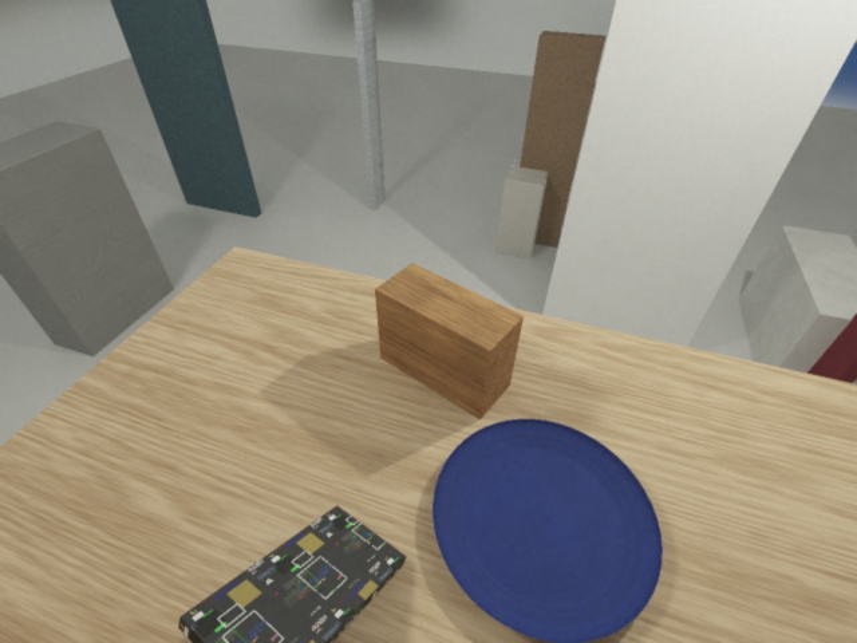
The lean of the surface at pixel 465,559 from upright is 73 degrees.
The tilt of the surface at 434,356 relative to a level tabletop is 90 degrees.
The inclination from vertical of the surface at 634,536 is 74 degrees.
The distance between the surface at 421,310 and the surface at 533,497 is 22.7 centimeters.
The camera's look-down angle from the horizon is 43 degrees.
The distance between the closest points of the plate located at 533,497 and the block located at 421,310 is 2.0 centimeters.
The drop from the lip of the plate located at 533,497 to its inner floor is 1.3 centimeters.
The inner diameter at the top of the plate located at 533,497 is 21.4 centimeters.
